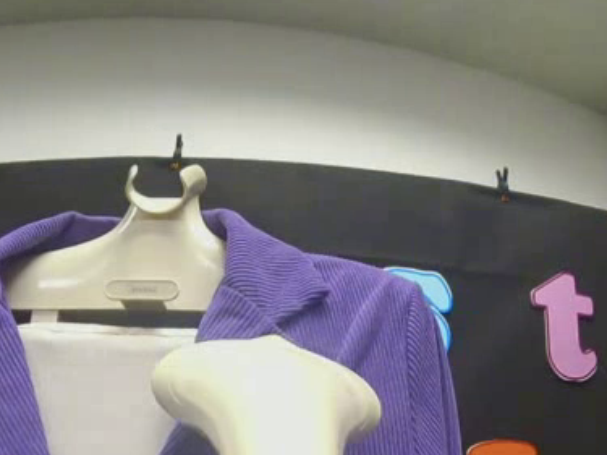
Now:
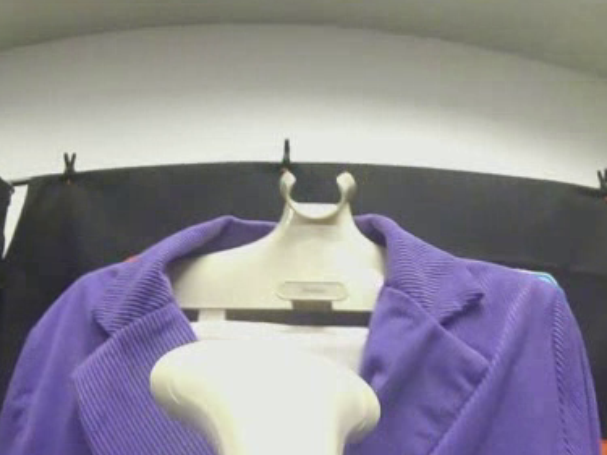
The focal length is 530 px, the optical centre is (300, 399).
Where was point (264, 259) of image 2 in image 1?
[104, 257]
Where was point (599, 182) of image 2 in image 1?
[497, 181]
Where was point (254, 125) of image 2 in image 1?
[153, 120]
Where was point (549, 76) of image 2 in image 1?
[459, 78]
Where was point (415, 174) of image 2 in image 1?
[310, 170]
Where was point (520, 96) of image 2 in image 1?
[426, 96]
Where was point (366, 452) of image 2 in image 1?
out of view
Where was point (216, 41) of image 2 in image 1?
[125, 34]
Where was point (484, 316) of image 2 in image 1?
[329, 316]
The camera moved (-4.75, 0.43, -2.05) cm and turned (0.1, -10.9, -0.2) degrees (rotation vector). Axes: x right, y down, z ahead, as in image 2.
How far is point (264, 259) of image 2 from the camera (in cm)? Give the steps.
In image 1: (104, 257)
Lens distortion: too large to triangulate
Estimated depth ~ 40.5 cm
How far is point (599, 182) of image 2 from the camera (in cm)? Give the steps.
In image 1: (497, 181)
Lens distortion: too large to triangulate
Estimated depth ~ 118.4 cm
